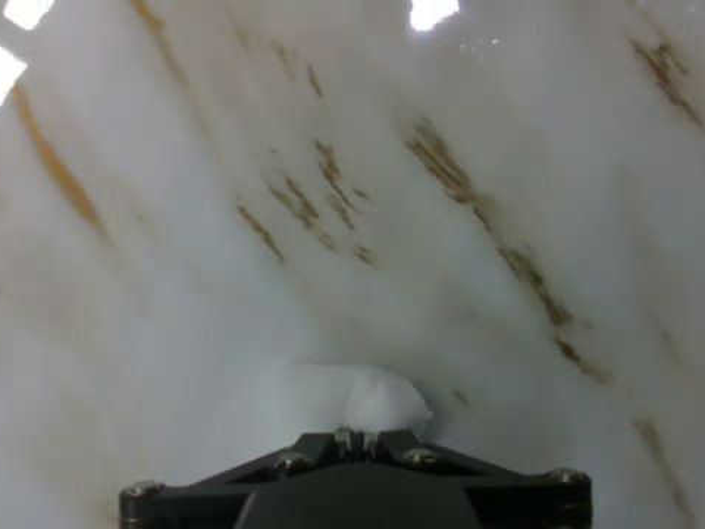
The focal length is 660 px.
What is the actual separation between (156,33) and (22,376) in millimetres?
143

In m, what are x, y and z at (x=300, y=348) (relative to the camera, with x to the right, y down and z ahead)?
(-0.021, 0.034, 0.265)

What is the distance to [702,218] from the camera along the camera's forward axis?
26.5 cm

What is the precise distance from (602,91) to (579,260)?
2.68 inches

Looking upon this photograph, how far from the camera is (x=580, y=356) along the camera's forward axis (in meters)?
0.27

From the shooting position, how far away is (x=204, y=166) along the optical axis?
0.26 m

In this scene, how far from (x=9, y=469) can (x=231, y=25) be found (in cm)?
19.3

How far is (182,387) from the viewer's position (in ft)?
0.87

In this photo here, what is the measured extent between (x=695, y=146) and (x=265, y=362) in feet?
0.63

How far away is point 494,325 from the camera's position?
266 millimetres

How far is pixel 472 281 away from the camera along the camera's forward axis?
265 millimetres

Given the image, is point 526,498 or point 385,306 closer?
point 526,498

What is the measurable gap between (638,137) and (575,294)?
0.07 m

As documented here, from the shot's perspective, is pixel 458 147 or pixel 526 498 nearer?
pixel 526 498

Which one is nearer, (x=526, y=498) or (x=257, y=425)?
(x=526, y=498)

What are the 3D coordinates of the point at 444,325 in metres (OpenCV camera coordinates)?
(0.037, 0.025, 0.266)

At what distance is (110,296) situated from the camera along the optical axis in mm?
263

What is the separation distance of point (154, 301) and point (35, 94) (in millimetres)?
92

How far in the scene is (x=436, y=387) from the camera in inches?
10.50

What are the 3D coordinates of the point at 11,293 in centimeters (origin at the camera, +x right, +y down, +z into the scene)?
(-13.2, 1.1, 26.2)

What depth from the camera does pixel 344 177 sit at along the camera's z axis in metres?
0.26
